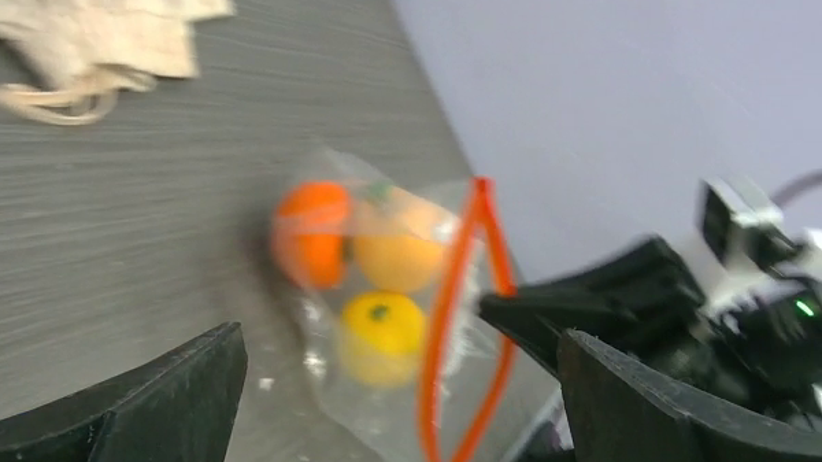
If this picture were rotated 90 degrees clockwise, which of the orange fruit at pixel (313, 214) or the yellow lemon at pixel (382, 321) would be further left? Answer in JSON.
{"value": "the yellow lemon"}

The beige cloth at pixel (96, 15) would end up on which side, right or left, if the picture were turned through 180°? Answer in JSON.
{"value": "right"}

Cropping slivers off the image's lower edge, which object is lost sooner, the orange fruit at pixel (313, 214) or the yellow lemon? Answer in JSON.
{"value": "the yellow lemon"}

